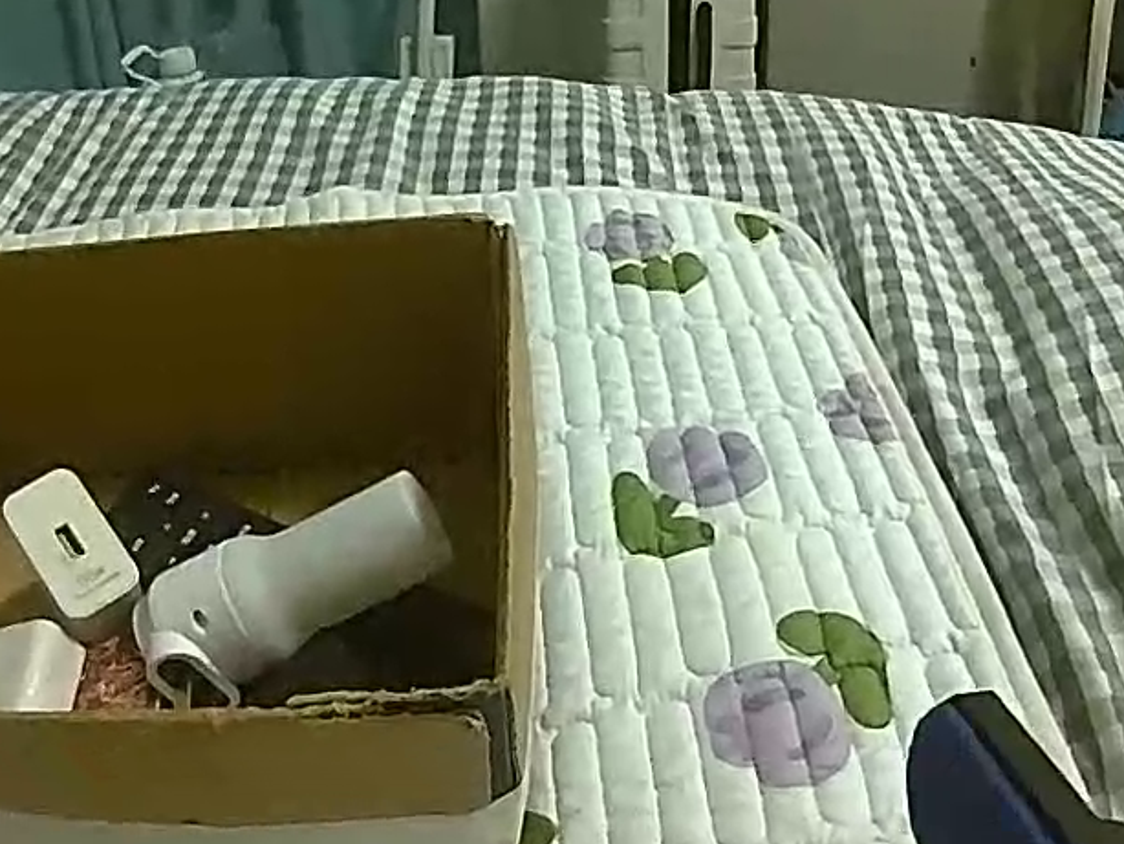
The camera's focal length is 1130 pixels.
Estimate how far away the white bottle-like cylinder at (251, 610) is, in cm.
33.9
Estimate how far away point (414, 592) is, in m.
0.36
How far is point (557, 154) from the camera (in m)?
0.62
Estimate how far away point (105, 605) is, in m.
0.34
